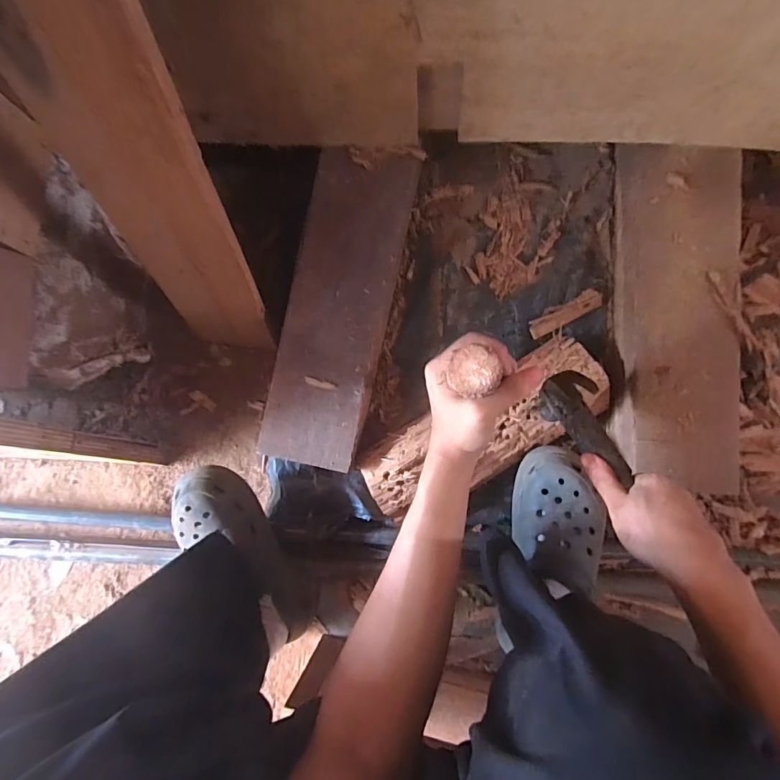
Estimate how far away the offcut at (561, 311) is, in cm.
57.6
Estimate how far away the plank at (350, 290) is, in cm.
53.7
